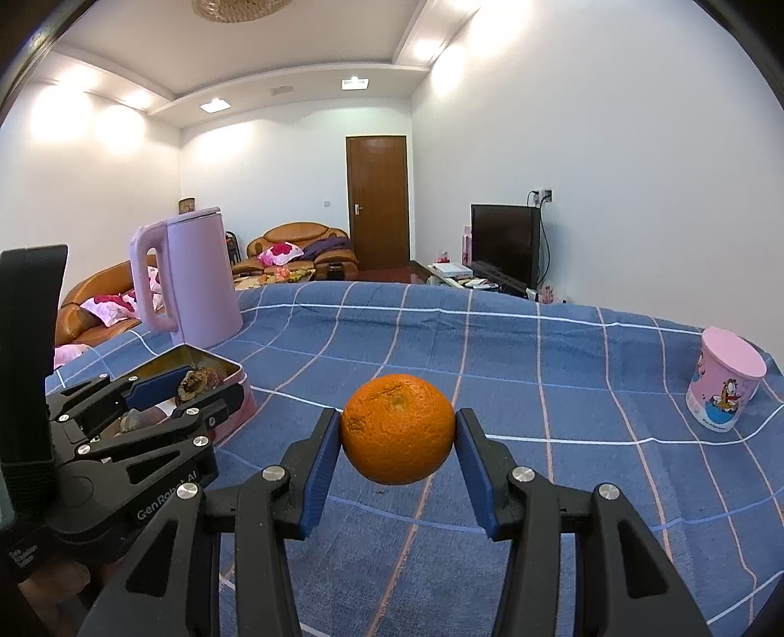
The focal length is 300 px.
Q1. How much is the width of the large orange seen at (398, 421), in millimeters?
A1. 43mm.

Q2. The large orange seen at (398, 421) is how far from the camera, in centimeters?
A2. 10.2cm.

